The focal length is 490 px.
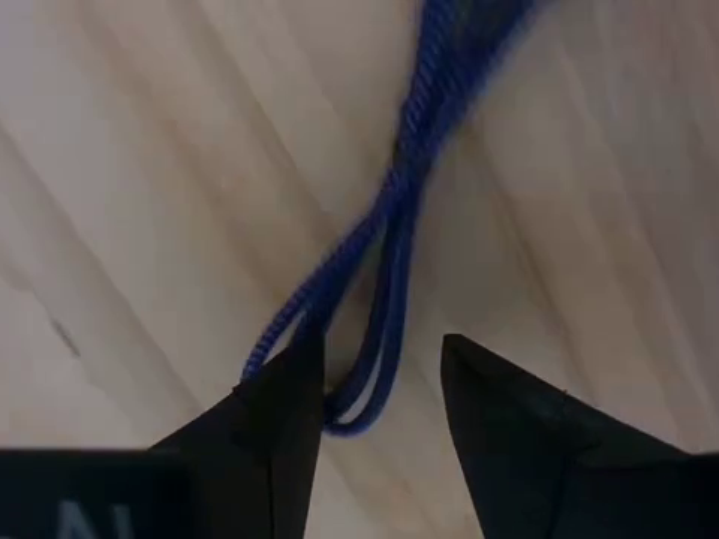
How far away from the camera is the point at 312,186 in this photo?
0.340 ft

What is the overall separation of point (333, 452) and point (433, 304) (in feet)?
0.15

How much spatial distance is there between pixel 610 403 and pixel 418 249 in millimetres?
56

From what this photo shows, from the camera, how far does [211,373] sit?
0.12m

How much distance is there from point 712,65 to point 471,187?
0.05 meters

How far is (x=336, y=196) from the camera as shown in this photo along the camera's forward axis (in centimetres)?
10.4

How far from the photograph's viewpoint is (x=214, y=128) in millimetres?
103

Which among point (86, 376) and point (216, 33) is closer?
point (216, 33)

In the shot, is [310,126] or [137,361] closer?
[310,126]

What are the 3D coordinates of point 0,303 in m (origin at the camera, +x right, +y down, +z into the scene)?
(-0.092, 0.009, 0.121)

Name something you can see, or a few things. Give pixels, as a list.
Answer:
- blue-violet cable (382,285)

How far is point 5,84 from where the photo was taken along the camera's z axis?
10.5 centimetres

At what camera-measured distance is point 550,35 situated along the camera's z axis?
91mm

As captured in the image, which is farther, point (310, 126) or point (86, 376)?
point (86, 376)

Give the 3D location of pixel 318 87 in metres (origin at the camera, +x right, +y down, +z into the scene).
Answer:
(-0.008, -0.037, 0.098)

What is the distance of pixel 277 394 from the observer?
0.239ft

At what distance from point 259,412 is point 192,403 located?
6.3cm

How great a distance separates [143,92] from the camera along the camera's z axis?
0.335 feet
